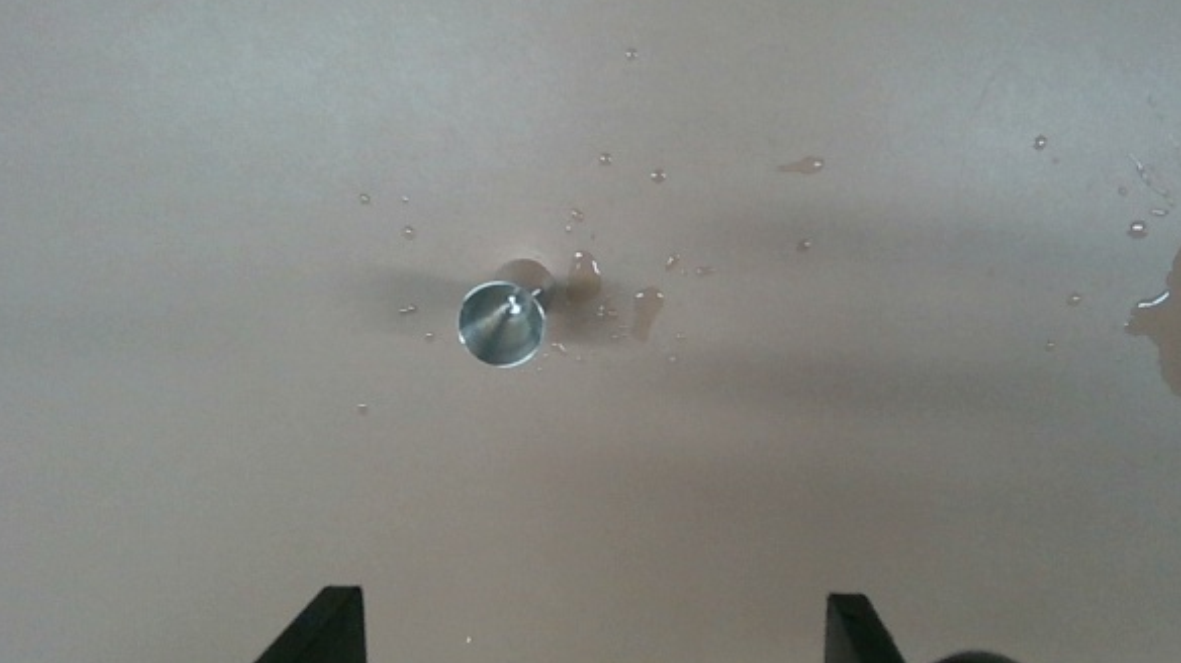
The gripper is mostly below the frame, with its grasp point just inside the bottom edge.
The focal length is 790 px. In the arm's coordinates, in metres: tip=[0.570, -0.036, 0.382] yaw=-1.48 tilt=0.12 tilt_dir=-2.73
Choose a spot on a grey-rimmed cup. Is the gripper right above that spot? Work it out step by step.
Grey-rimmed cup: pixel (502, 322)
Spot straight below the gripper: (608, 311)
Error right in the picture ~ -0.058 m
Error up in the picture ~ 0.014 m
Picture right, in the arm's axes = (cos(yaw), sin(yaw)) = (cos(-1.48), sin(-1.48)) = (0.091, -0.996)
Picture up, in the arm's axes = (-sin(yaw), cos(yaw)) = (0.996, 0.091)
Move = error right * picture right + error up * picture up = -0.058 * (0.091, -0.996) + 0.014 * (0.996, 0.091) = (0.009, 0.059) m
New position = tip + move = (0.570, -0.036) + (0.009, 0.059) = (0.579, 0.023) m
Length of the move = sqrt(0.009**2 + 0.059**2) = 0.060 m
Lined up (within 0.02 m)? 0.060 >= 0.02, so no
